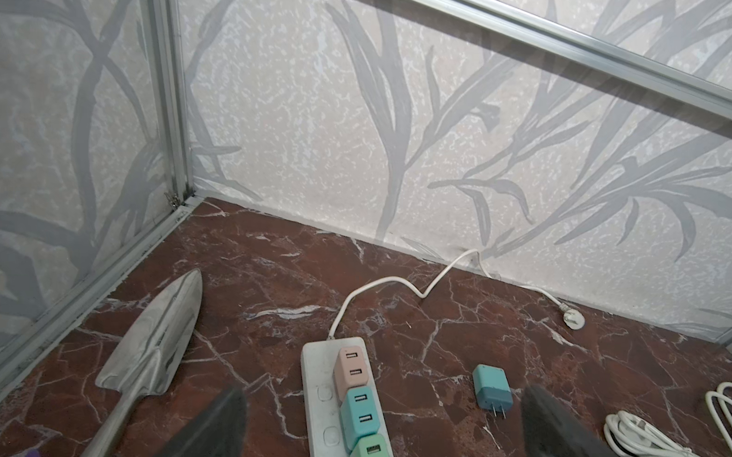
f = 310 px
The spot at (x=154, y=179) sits 0.567 m from the camera.
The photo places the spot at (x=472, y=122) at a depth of 0.502 m.
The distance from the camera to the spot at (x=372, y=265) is 0.563 m.
